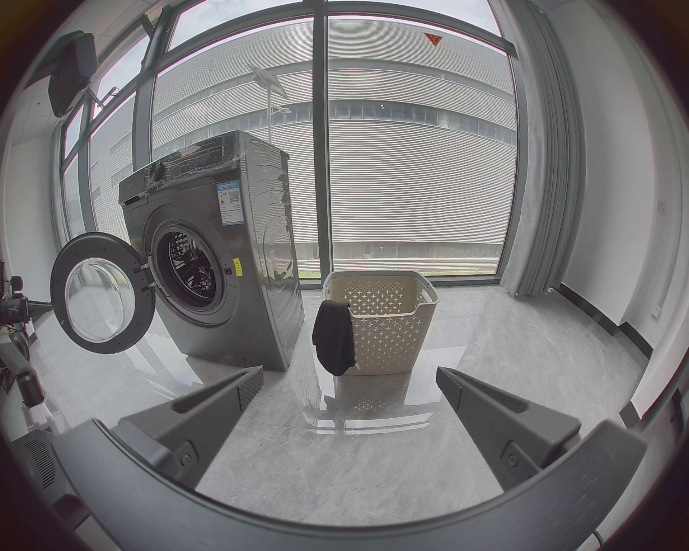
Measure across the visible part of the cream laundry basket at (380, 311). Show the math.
Actual span ~ 41.5 cm
Edges: (380, 270), (382, 374)
Span in pixels = sqrt((382 - 380)**2 + (374 - 270)**2) = 104 px
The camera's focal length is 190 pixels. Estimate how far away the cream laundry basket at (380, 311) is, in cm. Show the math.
Depth = focal length * actual span / span in pixels = 190 * 41.5 / 104 = 75.8 cm
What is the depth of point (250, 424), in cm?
48.8
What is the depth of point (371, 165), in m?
1.067
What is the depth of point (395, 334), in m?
0.586
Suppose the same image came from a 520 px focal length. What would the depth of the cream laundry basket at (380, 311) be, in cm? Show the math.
Depth = focal length * actual span / span in pixels = 520 * 41.5 / 104 = 207.5 cm
